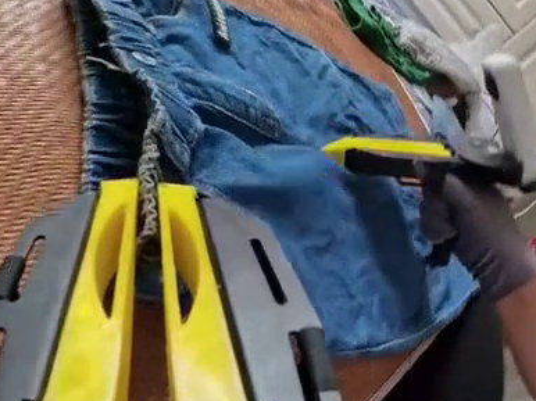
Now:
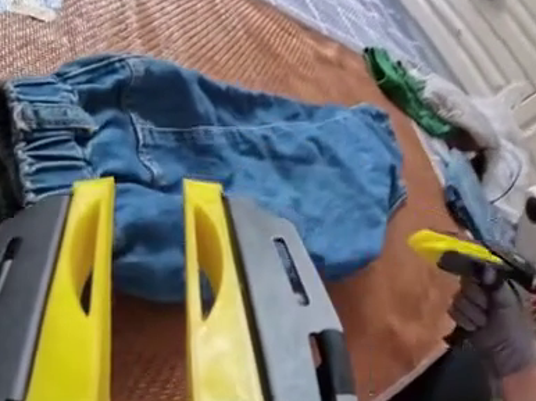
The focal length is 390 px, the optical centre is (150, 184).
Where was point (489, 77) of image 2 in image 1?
[463, 21]
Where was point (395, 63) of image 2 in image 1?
[369, 7]
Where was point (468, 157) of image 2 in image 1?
[450, 104]
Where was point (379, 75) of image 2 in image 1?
[354, 20]
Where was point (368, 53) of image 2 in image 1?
out of view
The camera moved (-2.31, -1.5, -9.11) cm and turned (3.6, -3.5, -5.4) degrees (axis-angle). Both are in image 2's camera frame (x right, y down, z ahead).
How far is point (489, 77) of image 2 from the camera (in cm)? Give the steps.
In image 1: (463, 21)
Lens distortion: too large to triangulate
Depth by eye ≈ 142.1 cm
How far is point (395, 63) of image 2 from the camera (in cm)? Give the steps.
In image 1: (369, 7)
Lens distortion: too large to triangulate
Depth by eye ≈ 109.2 cm
